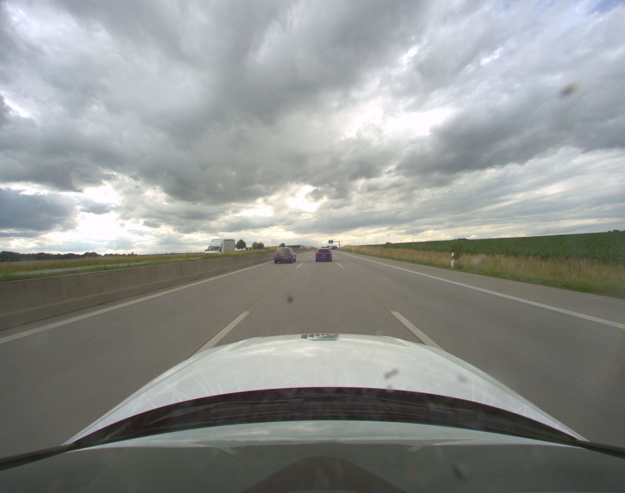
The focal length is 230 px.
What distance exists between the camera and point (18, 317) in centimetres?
481

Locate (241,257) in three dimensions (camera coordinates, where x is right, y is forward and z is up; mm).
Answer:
(-6096, 18835, -1016)

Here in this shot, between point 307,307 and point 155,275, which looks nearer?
point 307,307

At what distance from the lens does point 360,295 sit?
733 cm

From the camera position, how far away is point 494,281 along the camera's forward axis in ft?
31.6

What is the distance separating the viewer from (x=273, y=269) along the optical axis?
16.3 metres

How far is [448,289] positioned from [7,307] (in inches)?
443

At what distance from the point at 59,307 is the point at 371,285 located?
903 centimetres

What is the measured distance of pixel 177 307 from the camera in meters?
6.14

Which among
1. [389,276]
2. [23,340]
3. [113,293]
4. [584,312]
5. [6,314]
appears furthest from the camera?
[389,276]

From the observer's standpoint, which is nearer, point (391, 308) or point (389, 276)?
point (391, 308)

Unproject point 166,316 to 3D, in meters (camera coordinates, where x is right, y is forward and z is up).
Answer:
(-3.42, 5.32, -1.60)

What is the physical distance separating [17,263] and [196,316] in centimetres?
3153

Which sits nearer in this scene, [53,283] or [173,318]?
[173,318]

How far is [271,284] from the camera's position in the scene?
9.83 meters

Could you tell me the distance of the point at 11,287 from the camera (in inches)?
190

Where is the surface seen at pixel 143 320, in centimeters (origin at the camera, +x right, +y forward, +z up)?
(-373, 502, -160)

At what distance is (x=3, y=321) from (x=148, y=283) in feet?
13.0

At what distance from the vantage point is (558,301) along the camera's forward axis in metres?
6.14

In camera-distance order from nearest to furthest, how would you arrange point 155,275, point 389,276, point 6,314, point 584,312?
point 6,314 < point 584,312 < point 155,275 < point 389,276

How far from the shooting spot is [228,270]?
15861 millimetres

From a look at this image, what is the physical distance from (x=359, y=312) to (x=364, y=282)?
4480 mm

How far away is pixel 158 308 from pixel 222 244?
111 feet
